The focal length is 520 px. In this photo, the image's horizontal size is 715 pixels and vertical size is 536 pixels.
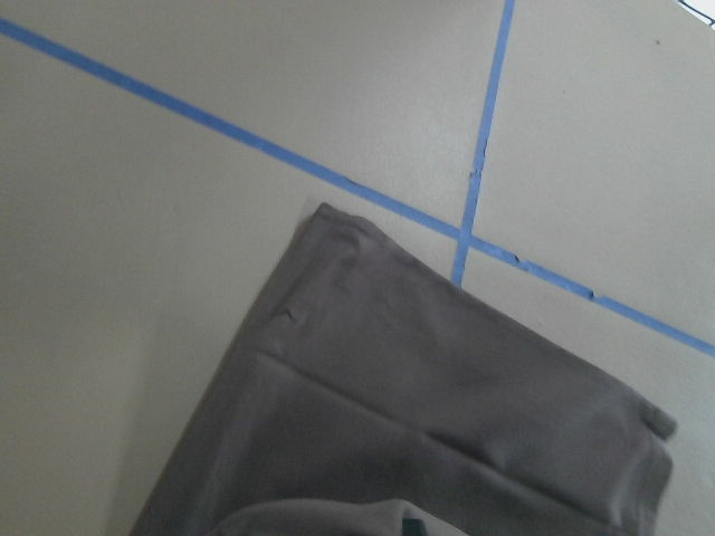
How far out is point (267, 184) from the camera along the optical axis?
14.08 inches

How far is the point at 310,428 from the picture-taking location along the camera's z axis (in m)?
0.323

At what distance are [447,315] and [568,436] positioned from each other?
12.9cm

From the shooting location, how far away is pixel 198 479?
0.292 m

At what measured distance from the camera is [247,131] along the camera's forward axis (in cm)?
36.3

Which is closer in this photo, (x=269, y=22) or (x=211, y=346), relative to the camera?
(x=211, y=346)

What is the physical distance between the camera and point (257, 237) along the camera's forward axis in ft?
1.130

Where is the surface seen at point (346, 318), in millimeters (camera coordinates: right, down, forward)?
(-8, 32, 351)

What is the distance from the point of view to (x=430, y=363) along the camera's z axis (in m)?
0.364

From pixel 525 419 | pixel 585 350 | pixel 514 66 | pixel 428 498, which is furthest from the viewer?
pixel 514 66

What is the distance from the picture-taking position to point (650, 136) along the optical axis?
1.717ft

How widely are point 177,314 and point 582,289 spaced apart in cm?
32.0

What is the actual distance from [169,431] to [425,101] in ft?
1.023

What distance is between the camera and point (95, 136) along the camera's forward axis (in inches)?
12.83

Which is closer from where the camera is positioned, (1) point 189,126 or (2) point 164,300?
(2) point 164,300

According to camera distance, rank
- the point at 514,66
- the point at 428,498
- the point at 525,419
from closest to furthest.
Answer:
1. the point at 428,498
2. the point at 525,419
3. the point at 514,66

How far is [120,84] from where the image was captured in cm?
34.0

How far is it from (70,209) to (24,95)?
8.0 cm

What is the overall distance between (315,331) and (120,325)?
0.117 m

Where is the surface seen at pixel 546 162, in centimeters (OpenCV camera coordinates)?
(16.7, -9.6, 46.0)

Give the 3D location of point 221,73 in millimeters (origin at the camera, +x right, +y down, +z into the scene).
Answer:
(-97, -141, 369)

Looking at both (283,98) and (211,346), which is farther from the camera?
(283,98)
